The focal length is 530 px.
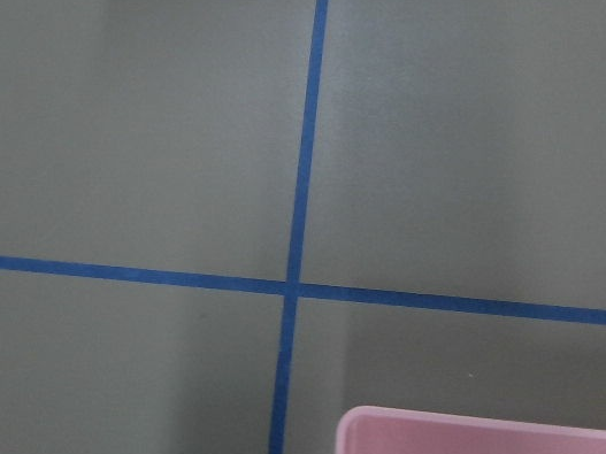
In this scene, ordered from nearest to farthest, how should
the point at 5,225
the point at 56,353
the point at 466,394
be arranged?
the point at 466,394 → the point at 56,353 → the point at 5,225

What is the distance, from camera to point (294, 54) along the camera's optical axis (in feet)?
1.434

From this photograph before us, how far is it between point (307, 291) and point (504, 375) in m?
0.145

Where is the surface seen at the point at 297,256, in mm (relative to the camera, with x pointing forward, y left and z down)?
(394, 4, 22)

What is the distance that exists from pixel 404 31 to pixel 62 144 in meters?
0.294

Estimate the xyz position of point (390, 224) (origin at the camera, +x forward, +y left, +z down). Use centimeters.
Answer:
(39.5, -6.5, -0.2)

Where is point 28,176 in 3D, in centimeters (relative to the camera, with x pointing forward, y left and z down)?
(42.6, 22.2, -4.1)

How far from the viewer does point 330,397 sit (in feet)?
1.204

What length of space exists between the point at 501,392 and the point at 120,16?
427 millimetres

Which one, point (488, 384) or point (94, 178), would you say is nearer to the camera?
point (488, 384)

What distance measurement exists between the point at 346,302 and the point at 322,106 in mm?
157

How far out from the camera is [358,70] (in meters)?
0.429

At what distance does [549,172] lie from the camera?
39.8cm

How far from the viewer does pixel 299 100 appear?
1.398 ft

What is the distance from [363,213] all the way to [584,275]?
16.0 centimetres

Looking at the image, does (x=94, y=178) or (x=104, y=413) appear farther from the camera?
(x=94, y=178)

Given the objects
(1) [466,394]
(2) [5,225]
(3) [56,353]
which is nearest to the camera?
(1) [466,394]

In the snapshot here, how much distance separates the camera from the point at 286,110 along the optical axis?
0.424 metres

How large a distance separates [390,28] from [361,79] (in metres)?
0.053

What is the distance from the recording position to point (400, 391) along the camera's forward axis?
36.5 centimetres

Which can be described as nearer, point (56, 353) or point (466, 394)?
point (466, 394)

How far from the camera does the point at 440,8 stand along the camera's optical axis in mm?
439

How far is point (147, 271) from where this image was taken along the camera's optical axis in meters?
0.399
